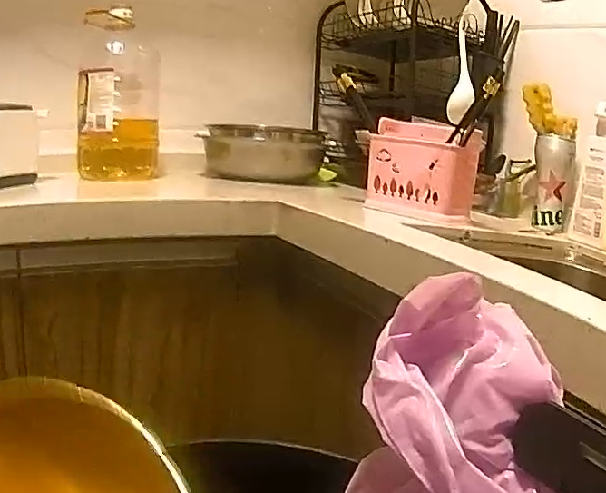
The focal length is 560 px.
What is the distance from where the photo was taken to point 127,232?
0.674 meters

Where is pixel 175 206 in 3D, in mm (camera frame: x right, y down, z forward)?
(-157, -53, 694)

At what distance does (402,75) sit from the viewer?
133.8 cm

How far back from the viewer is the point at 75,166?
1.093m

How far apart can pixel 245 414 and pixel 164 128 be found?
2.296ft

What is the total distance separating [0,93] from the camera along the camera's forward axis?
104.1 cm

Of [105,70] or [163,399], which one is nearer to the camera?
[163,399]

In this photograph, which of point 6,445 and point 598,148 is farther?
point 598,148

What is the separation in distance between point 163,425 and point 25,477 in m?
0.678

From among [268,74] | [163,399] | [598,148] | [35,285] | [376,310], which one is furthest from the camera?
[268,74]

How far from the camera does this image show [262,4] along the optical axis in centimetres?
127.6

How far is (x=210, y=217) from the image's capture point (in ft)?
2.347

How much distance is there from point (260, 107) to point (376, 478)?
4.106ft

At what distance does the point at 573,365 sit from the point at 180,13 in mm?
1150

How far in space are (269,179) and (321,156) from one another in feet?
0.424

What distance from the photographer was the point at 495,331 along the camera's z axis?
0.147 metres

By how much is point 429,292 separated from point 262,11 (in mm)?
1282

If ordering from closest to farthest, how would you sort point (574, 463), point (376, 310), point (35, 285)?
point (574, 463) → point (376, 310) → point (35, 285)

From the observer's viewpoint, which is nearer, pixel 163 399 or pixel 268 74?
pixel 163 399

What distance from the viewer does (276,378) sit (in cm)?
79.5

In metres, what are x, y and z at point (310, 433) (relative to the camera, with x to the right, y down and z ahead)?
(0.013, 0.243, 0.708)

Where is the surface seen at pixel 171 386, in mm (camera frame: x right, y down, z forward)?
(-185, 195, 754)

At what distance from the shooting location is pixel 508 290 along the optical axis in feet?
1.247
